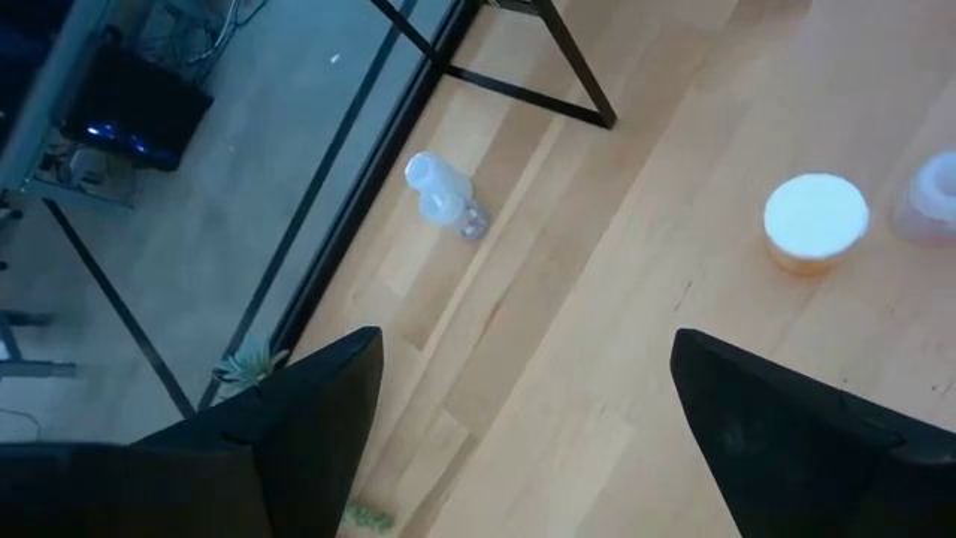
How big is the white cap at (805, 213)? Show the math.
Real size ≈ 4.6 cm
Opposite edges: (778, 186), (844, 251)
Size in pixels = √((844 − 778)² + (251 − 186)²) = 93 px
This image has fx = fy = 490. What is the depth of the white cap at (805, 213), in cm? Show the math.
Distance from the camera = focal length × real size / size in pixels = 490 × 4.6 / 93 = 24.2 cm
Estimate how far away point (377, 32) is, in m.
1.947
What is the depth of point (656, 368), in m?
0.335
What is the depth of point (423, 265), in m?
0.460
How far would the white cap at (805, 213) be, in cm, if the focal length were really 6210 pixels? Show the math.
Distance from the camera = focal length × real size / size in pixels = 6210 × 4.6 / 93 = 307.2 cm
